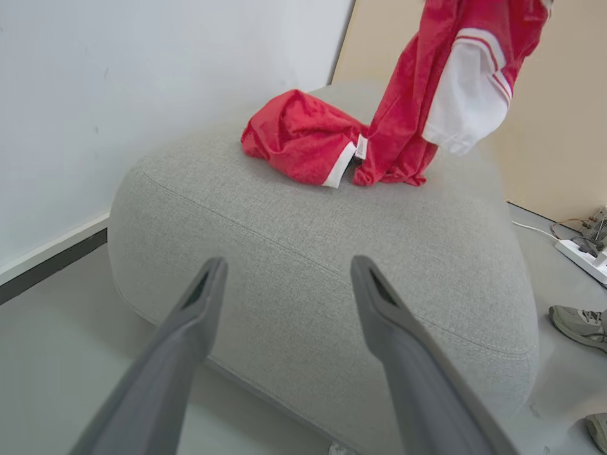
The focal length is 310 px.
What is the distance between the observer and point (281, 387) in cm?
38.1

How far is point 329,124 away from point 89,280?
56.1 cm

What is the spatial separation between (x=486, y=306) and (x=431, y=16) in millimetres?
306

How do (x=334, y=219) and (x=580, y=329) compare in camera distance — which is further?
(x=580, y=329)

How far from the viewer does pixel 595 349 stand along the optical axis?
83.4 centimetres

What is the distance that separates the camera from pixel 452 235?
38.5 centimetres

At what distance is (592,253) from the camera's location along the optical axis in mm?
1225

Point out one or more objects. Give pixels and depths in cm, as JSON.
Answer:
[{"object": "white sleeve", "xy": [445, 76], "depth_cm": 34.2}, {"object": "power strip", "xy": [585, 258], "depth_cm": 119.2}, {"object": "seat", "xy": [319, 266], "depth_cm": 32.4}]

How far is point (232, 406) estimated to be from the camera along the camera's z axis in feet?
1.575

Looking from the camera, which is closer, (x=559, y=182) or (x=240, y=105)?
(x=240, y=105)

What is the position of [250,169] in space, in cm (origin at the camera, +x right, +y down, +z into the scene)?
(-6.6, -7.2, 38.6)

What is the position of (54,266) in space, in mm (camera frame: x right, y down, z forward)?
(-492, 76, 569)

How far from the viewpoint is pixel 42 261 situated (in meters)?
0.533

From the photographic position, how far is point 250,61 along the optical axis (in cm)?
89.7

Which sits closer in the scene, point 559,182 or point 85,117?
point 85,117

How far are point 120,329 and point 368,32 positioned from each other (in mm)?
1393

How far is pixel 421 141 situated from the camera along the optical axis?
0.398 m

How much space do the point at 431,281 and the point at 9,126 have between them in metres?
0.599
